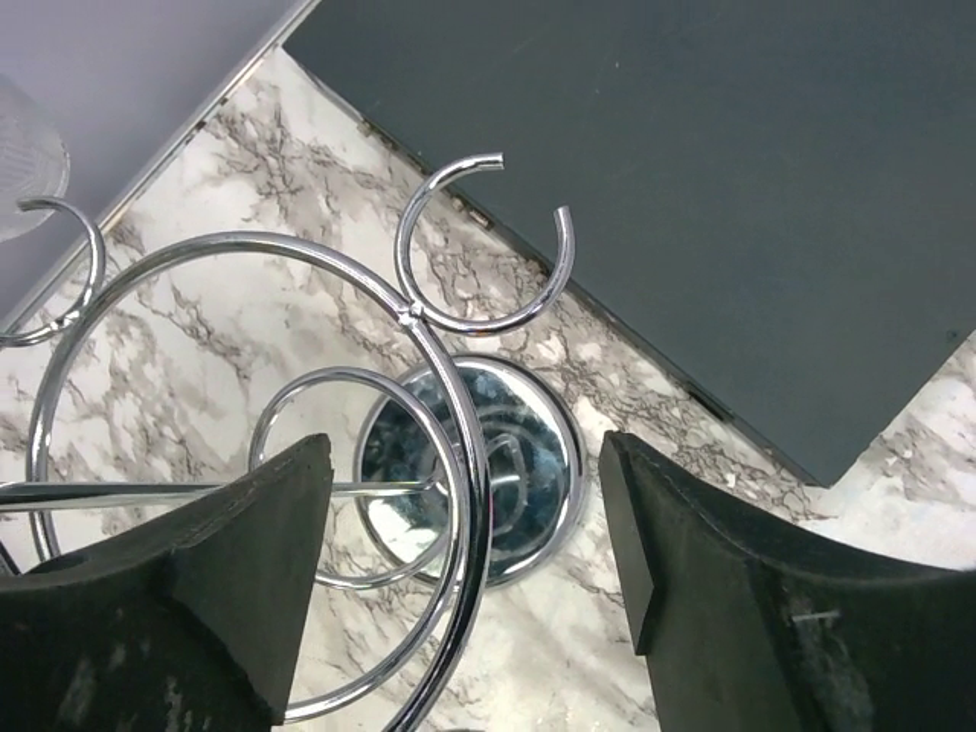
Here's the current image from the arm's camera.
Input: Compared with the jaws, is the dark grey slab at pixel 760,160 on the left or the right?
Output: Should be right.
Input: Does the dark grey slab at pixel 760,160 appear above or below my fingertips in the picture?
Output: In the picture, the dark grey slab at pixel 760,160 is above the fingertips.
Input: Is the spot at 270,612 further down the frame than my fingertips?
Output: Yes.
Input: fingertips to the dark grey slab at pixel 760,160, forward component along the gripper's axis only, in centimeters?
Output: Roughly 22.0 cm ahead of the tips.
